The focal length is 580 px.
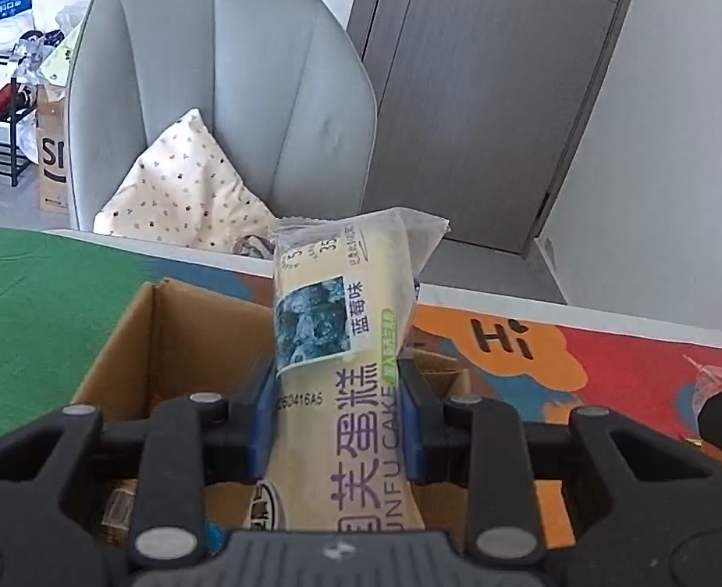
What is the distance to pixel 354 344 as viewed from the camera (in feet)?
0.475

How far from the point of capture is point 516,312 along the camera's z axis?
20.09 inches

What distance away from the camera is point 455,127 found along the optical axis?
1863 mm

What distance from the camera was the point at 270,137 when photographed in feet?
2.766

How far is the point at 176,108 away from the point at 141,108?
0.185ft

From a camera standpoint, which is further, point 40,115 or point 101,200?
point 40,115

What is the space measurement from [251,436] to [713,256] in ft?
4.449

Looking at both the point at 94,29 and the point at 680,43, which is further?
the point at 680,43

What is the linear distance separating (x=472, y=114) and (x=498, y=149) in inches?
6.44

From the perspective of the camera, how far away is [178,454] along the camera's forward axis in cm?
8.2

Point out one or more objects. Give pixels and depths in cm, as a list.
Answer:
- long cake packet (338, 377): 14.1 cm

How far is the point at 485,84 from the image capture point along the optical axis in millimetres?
1777

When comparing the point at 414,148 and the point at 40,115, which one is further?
the point at 414,148

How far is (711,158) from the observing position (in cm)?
119.8

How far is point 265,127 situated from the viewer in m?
0.834

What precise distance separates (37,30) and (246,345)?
1738 millimetres

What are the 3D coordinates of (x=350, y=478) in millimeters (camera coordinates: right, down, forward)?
(-2, 41, 125)

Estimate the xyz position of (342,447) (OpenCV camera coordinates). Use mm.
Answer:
(-4, 35, 130)
